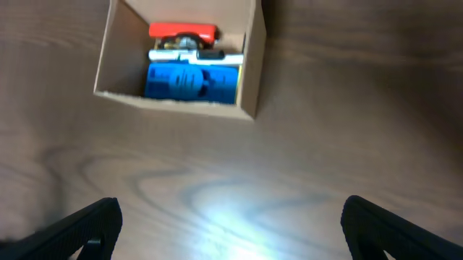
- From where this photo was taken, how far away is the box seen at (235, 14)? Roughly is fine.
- 12 inches.
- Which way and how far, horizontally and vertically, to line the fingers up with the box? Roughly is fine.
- Right by 0 inches, then up by 3 inches.
